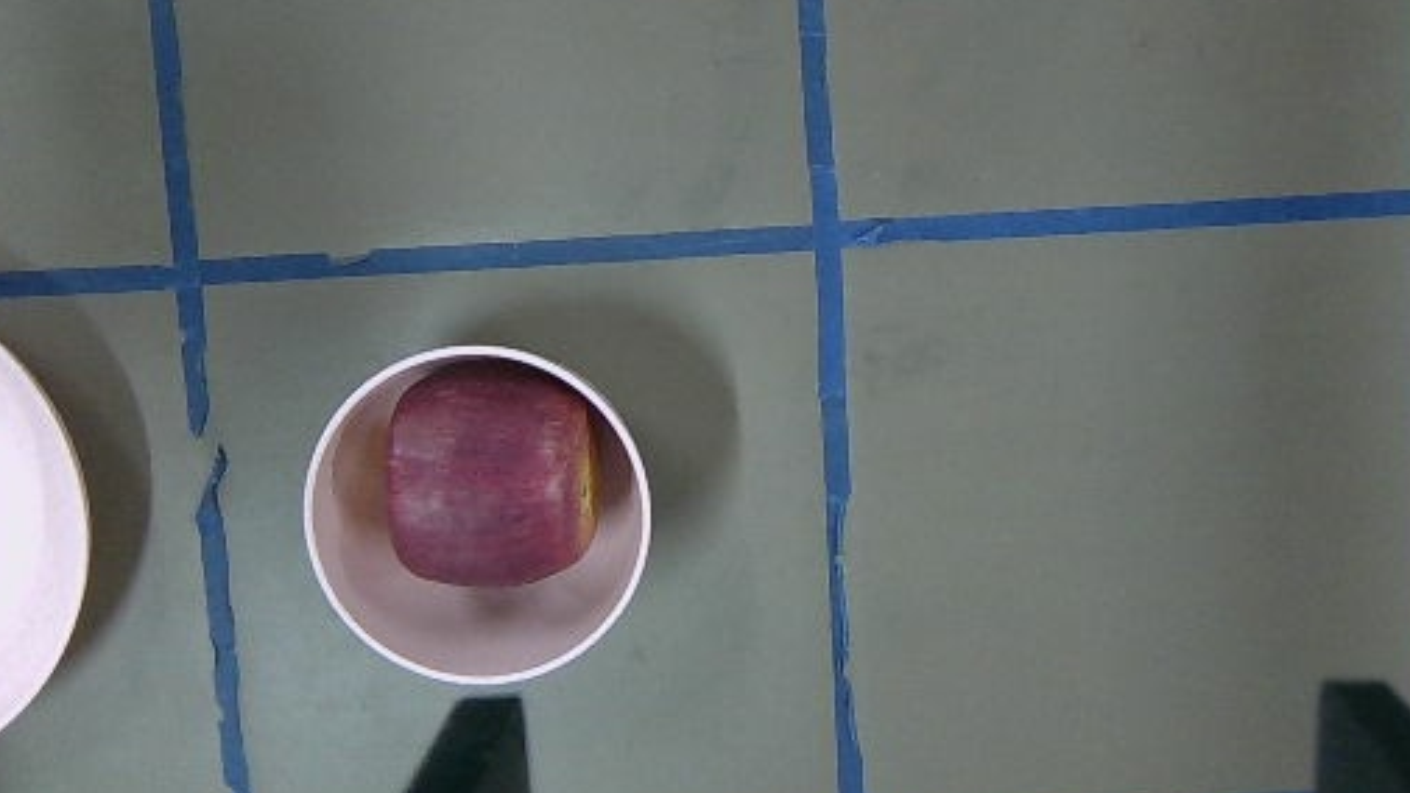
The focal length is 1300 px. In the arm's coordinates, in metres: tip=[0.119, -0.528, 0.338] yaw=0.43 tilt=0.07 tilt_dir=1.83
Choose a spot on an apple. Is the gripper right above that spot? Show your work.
Apple: pixel (492, 442)
Where the gripper would land: (848, 375)
Gap right in the image ≈ -0.127 m
Gap up in the image ≈ -0.015 m
Image right, in the arm's axes = (cos(yaw), sin(yaw)) = (cos(0.43), sin(0.43)) = (0.909, 0.417)
Image up, in the arm's axes = (-sin(yaw), cos(yaw)) = (-0.417, 0.909)
Move = gap right * image right + gap up * image up = -0.127 * (0.909, 0.417) + (-0.015) * (-0.417, 0.909) = (-0.109, -0.067) m
Goal = tip + move = (0.119, -0.528) + (-0.109, -0.067) = (0.010, -0.595) m
Length of the move = sqrt((-0.109)^2 + (-0.067)^2) = 0.128 m
Lined up (within 0.02 m)? 0.128 >= 0.02, so no
